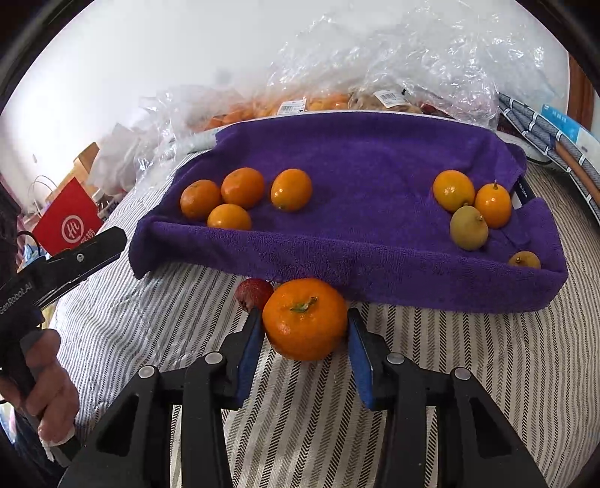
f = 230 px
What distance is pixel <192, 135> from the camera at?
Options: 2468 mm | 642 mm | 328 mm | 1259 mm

328 mm

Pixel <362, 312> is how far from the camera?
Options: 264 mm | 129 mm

129 mm

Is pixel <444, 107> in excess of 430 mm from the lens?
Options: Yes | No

No

